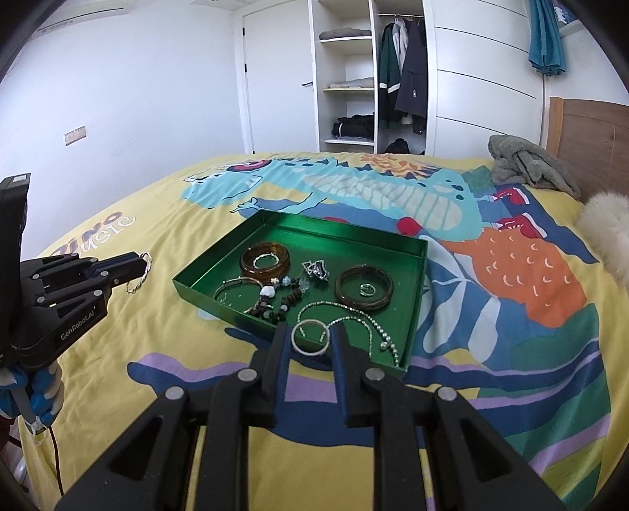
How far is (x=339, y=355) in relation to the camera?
0.095 metres

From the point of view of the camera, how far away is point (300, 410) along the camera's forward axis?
0.612 feet

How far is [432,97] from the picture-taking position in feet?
3.248

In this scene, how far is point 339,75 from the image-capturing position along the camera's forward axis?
144.7cm

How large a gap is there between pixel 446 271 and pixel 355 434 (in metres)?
0.230

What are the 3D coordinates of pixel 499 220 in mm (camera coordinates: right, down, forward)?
(411, -97, 405)

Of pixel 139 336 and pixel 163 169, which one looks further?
pixel 163 169

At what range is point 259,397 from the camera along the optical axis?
2.82 inches

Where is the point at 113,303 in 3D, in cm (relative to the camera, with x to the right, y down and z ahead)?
(-32.8, 6.5, 29.4)

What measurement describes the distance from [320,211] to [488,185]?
53.5cm

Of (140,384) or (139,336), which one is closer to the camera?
(140,384)

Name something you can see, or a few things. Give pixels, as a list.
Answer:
- thin silver bangle [236,289]
- plain silver ring [311,338]

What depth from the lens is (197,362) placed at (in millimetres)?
226

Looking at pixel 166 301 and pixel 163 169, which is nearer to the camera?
pixel 166 301

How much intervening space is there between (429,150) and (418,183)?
0.826 m

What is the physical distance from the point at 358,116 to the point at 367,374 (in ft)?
5.656

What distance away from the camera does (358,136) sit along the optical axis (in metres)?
1.485

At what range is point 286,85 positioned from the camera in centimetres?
179.8
